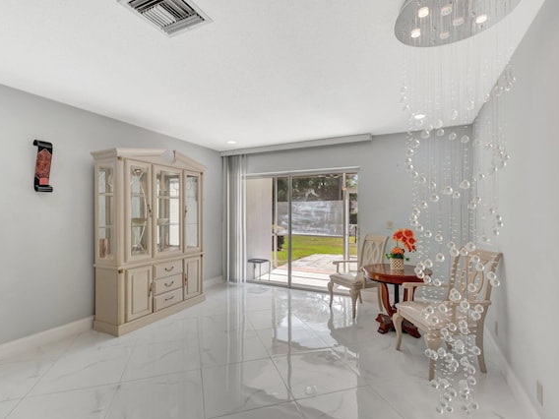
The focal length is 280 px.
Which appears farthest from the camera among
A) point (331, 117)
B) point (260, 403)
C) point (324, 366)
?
point (331, 117)

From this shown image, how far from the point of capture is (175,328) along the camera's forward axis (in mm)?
3330

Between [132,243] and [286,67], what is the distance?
2634 mm

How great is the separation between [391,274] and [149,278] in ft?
9.39

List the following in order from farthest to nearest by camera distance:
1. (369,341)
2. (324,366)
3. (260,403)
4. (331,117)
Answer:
(331,117) > (369,341) > (324,366) > (260,403)

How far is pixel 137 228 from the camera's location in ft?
11.4

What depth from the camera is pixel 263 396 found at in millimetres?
2076

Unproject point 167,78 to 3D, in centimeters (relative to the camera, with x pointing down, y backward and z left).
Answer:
(-117, -252, 100)

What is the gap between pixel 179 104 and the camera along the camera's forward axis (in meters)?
3.14

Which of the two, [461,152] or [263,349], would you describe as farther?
[461,152]

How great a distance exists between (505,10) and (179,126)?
3.55 m

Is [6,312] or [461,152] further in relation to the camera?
[461,152]

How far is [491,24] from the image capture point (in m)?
1.64

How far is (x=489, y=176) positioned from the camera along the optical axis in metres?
2.68

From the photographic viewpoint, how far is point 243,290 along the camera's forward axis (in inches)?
195

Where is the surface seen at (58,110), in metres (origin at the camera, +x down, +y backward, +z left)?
(-1.07, -3.04, 2.38)

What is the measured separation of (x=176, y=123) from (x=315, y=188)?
8.13 ft

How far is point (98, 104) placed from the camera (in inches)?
123

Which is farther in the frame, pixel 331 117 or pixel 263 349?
pixel 331 117

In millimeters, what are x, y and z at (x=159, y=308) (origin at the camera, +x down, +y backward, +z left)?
(1271, -3632, 1538)

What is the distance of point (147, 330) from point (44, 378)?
1.03m

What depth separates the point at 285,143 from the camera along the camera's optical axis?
193 inches

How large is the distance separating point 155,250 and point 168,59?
231 cm
